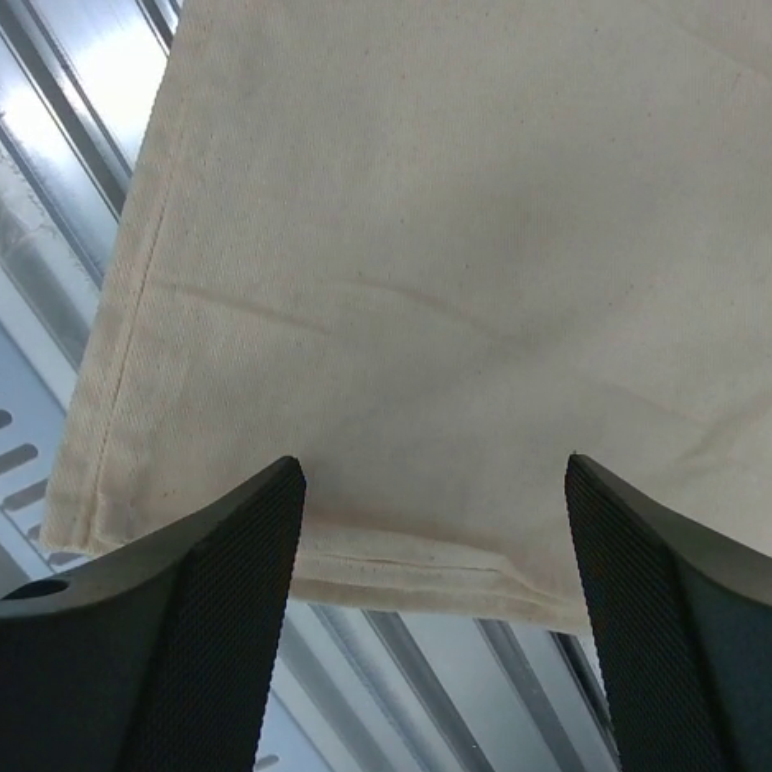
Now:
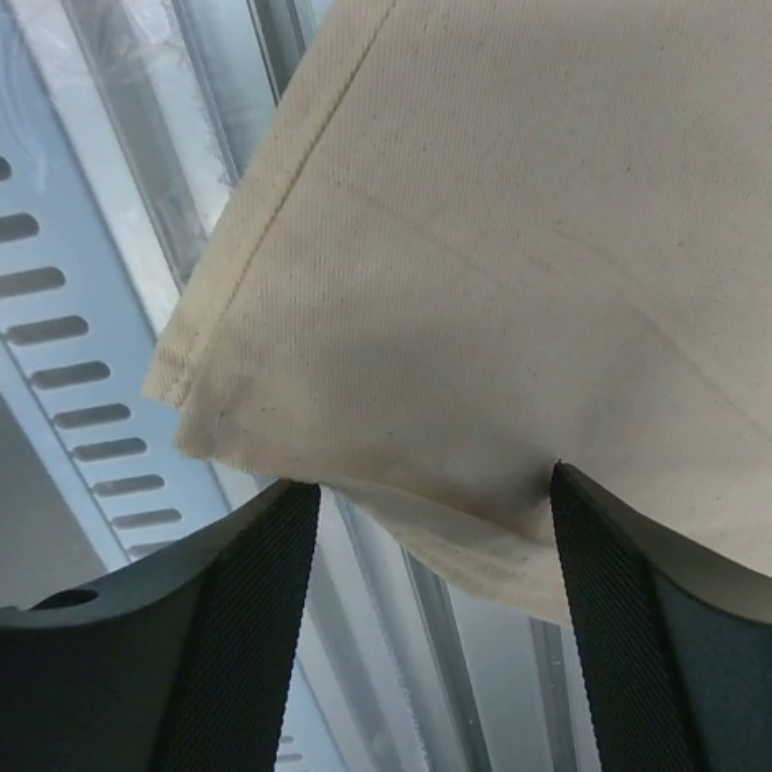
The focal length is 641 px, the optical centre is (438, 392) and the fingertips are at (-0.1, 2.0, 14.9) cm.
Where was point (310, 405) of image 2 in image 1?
[205, 473]
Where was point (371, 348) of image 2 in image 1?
[239, 406]
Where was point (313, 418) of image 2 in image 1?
[211, 484]
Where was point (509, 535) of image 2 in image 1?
[409, 539]
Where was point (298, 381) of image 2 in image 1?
[187, 454]
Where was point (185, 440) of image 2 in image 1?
[106, 526]
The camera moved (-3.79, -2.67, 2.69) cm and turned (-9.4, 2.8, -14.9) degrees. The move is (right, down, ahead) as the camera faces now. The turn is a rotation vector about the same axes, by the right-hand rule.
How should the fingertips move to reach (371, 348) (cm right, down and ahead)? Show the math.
Same point in image 1: (239, 406)
Lens distortion: small
Corrected for the turn = (239, 406) rotated by (9.4, -2.8, 14.9) degrees = (218, 243)
Disparity in x = 218 - 371 = -153 px
Pixels from centre = 218 - 438 = -220 px
Depth = (focal length * move right - pixels from centre * move ahead) / disparity = (641 * (-3.79) - (-220) * 2.69) / (-153) = (-2429.39 - (-591.8)) / (-153) = -1837.59 / (-153) = 12.0 cm
Right of the camera = (x - centre x) * depth / focal length = (371 - 438) * 12.0 / 641 = -1.3 cm
Down from the camera = (y - centre y) * depth / focal length = (348 - 392) * 12.0 / 641 = -0.8 cm
Offset = (right, down, depth) - fingertips = (-1.3, -0.8, 12.0) - (-0.1, 2.0, 14.9) = (-1.2, -2.8, -2.9) cm
If I closed now, would that point be between the fingertips? no
